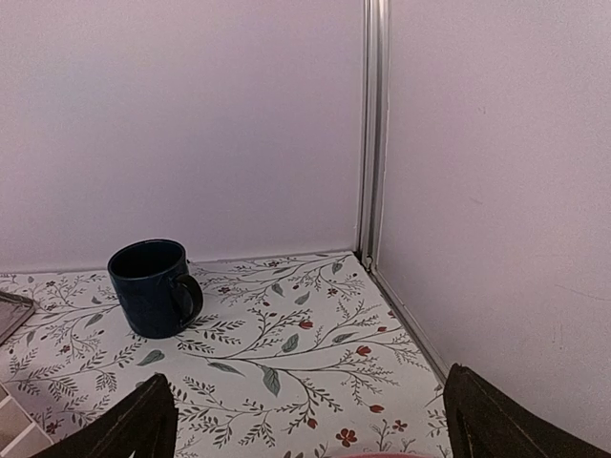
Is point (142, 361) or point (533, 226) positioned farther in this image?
point (142, 361)

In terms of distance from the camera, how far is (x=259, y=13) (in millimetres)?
395

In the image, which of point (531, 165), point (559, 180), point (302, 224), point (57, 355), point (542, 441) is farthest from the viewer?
point (302, 224)

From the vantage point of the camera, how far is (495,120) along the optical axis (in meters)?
0.24

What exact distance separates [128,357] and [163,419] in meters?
0.26

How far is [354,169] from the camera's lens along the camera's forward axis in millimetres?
515

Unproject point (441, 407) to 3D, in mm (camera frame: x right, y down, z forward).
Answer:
(119, 159, 241)

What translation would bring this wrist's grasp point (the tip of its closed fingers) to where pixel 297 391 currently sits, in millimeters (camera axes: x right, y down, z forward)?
(-10, 96, 175)

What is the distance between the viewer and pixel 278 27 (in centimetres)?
40.8

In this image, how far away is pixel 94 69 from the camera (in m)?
0.37

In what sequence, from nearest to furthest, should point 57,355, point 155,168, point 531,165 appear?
1. point 531,165
2. point 57,355
3. point 155,168

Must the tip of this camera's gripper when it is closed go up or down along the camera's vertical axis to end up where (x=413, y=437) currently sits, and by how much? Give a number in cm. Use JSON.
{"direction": "down", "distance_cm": 11.8}

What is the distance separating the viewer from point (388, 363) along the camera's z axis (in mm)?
298

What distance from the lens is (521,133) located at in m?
0.22

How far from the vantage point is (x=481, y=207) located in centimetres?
27.9

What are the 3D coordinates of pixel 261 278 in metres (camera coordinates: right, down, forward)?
(-0.063, 0.071, 0.447)

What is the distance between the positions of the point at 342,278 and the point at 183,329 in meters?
0.22

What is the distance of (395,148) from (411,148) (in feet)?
0.16

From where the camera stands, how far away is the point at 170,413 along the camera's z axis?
9.1 centimetres

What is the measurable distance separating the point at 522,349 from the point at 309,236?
14.99 inches

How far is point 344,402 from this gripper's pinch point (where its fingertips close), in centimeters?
19.3

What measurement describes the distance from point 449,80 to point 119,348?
1.513ft

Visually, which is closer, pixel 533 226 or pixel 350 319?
pixel 533 226

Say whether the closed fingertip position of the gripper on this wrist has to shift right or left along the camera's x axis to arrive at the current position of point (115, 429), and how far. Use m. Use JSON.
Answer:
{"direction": "left", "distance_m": 0.049}

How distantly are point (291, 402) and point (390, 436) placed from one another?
0.09m

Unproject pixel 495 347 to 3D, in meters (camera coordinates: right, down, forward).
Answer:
(0.174, 0.111, 0.252)

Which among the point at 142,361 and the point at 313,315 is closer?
the point at 142,361
